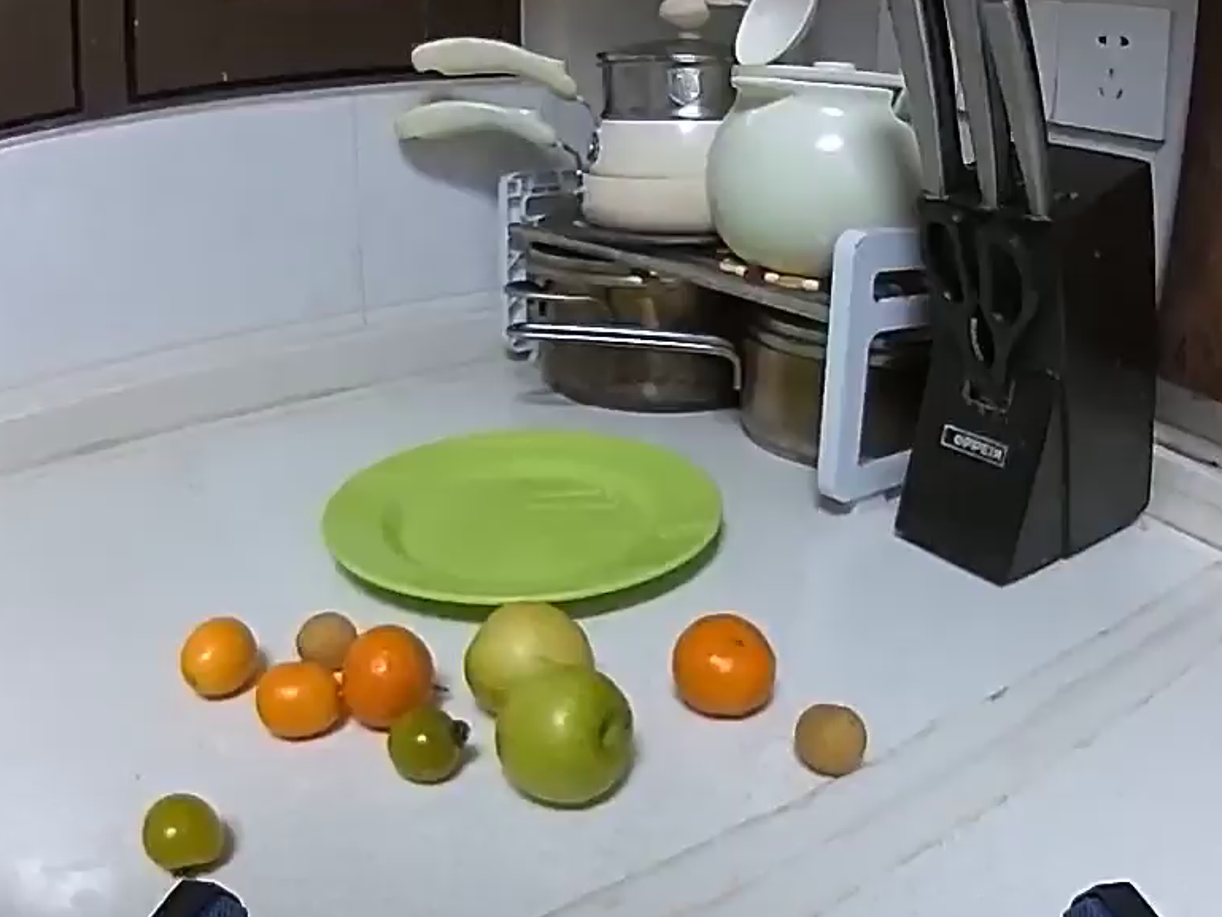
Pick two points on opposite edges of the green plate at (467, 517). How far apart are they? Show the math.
True size ≈ 21.7 cm
Edges: (323, 530), (721, 506)
Size in pixels = sqrt((721 - 323)^2 + (530 - 506)^2) = 399 px
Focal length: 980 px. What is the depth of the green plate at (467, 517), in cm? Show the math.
Distance from the camera = focal length * true size / size in pixels = 980 * 21.7 / 399 = 53.3 cm
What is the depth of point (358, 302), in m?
0.765
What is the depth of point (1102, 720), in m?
0.400
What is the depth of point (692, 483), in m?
0.566
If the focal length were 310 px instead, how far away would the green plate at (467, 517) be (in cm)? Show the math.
Distance from the camera = focal length * true size / size in pixels = 310 * 21.7 / 399 = 16.9 cm
